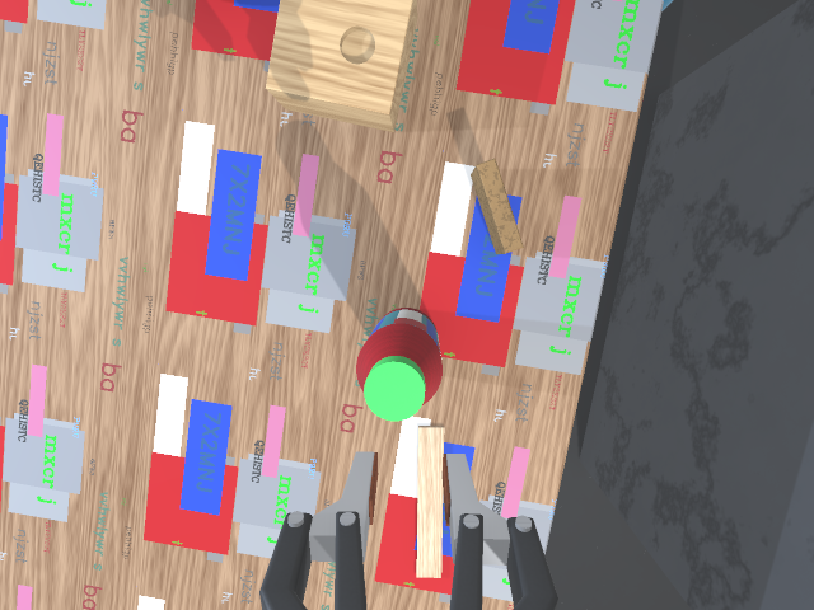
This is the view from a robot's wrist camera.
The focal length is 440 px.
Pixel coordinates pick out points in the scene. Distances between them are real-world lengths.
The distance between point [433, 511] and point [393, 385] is 19.9 cm.
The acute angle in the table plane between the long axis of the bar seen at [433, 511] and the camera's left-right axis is 90 deg.
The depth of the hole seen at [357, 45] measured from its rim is 0.6 cm.
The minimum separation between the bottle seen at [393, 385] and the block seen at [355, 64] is 13.3 cm.
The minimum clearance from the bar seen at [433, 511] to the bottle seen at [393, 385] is 4.7 cm.
